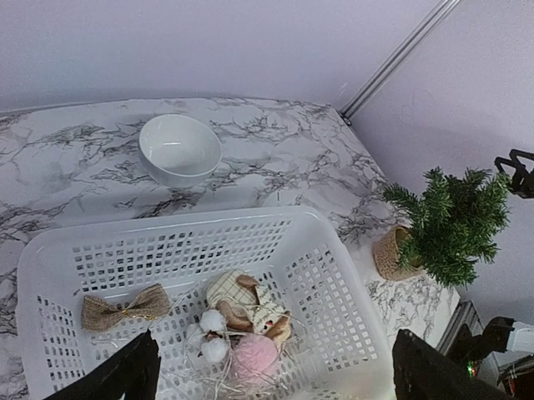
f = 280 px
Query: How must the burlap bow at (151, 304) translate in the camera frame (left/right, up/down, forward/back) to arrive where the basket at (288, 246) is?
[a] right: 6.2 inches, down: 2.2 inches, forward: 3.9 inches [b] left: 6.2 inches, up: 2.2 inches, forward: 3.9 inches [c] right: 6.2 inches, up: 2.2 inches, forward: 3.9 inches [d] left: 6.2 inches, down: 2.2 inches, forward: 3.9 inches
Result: [c]
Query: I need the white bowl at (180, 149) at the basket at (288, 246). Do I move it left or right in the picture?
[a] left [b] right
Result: [b]
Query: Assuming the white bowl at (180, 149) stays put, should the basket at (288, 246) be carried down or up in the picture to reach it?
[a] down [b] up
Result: [b]
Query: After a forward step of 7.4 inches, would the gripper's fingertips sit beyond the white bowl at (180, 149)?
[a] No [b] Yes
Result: [a]
